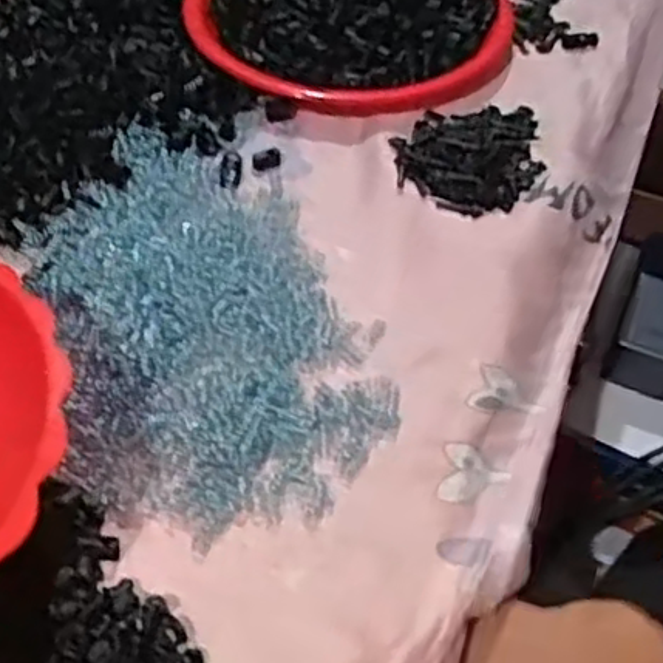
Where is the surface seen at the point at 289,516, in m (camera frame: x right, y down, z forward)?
(-0.022, 0.091, 0.452)

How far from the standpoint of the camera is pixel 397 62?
659 mm

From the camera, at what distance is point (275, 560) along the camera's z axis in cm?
44.1

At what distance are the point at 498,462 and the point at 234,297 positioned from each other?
17.3cm

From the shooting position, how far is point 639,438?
0.69 metres

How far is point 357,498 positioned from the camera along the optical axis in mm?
462

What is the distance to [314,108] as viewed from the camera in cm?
64.6

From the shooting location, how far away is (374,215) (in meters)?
0.59

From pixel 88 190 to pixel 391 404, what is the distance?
244 mm

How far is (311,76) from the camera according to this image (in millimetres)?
651

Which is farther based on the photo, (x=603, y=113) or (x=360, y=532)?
(x=603, y=113)

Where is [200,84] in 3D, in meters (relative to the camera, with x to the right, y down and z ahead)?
(-0.097, -0.184, 0.645)

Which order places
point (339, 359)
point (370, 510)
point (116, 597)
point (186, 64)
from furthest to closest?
point (186, 64)
point (339, 359)
point (370, 510)
point (116, 597)

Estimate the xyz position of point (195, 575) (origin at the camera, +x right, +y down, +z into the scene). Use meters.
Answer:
(-0.065, 0.115, 0.431)

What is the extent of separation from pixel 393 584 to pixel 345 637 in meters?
0.03

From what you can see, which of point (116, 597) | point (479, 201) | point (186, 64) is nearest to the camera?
point (116, 597)

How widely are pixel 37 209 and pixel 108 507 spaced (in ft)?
0.72

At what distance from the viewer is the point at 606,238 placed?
0.62m

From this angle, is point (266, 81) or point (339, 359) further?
point (266, 81)

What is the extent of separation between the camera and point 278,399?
0.48 meters

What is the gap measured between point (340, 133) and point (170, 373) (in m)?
0.25

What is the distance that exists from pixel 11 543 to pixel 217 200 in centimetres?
29.4

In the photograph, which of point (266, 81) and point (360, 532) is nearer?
point (360, 532)
